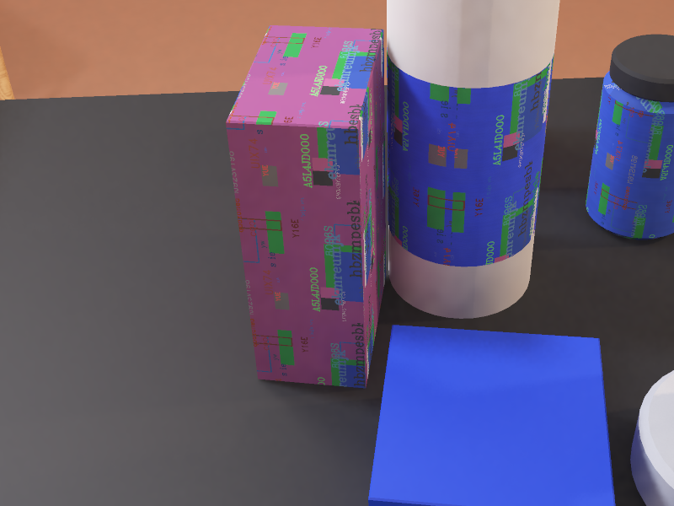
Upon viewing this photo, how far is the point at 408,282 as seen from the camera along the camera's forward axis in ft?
1.96

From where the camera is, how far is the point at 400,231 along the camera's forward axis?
1.901 ft

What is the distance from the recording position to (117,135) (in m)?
0.77

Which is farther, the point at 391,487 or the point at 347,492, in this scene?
the point at 347,492

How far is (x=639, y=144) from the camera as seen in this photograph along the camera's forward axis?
1.956 ft

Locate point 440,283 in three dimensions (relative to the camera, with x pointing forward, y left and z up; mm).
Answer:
(580, -60, -18)

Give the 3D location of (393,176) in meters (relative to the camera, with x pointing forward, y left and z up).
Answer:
(0.565, -0.032, 0.043)

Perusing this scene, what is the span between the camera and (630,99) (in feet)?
1.93

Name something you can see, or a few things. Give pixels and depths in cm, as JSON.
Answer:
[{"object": "box", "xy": [312, 201], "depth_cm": 47.6}]

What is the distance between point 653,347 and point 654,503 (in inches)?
4.71

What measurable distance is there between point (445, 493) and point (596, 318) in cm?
20.3

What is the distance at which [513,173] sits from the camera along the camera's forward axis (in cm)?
53.5

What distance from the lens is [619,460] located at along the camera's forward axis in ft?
1.66

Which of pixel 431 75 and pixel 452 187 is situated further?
pixel 452 187

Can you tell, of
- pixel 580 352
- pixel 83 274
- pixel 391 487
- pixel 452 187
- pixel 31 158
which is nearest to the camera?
pixel 391 487

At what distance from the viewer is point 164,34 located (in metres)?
2.53

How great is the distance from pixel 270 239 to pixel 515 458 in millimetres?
157

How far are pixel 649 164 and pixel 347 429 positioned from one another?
24.5 centimetres
